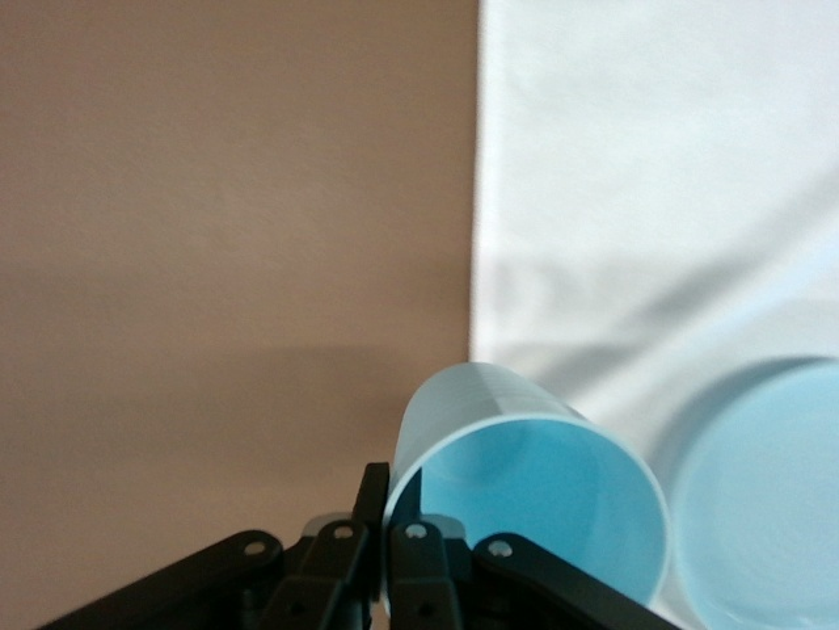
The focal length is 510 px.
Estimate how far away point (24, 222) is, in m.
0.270
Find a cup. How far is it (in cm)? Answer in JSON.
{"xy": [511, 460], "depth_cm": 21.9}
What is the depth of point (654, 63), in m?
0.261
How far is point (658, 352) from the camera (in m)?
0.282
